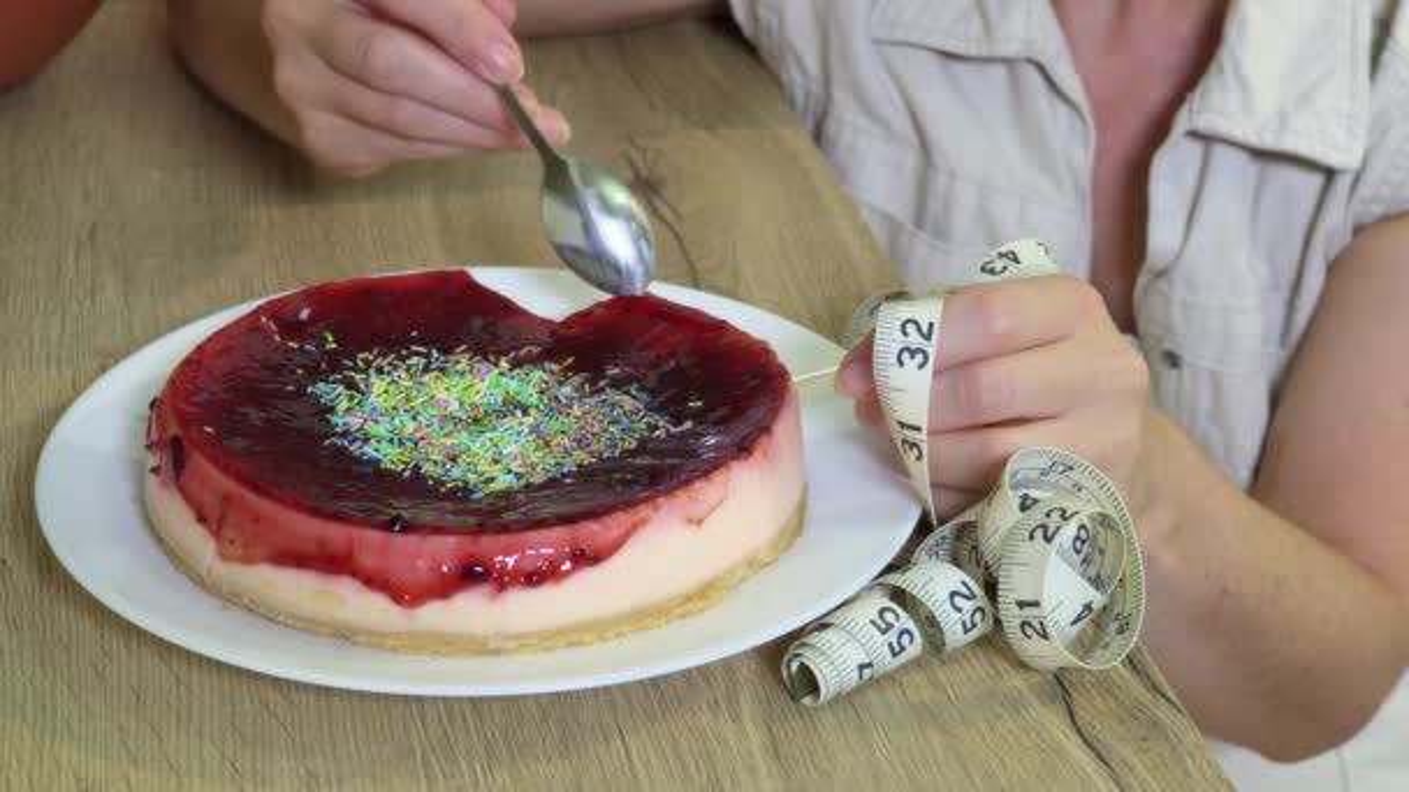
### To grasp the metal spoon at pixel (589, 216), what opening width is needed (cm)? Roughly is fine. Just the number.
3

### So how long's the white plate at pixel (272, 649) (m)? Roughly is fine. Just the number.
0.23

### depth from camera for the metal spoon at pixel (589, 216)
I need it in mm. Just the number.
837

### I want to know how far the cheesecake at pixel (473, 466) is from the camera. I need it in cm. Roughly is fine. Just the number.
74

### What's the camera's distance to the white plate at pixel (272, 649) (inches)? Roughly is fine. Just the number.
27

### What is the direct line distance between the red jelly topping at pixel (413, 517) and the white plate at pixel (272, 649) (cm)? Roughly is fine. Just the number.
5

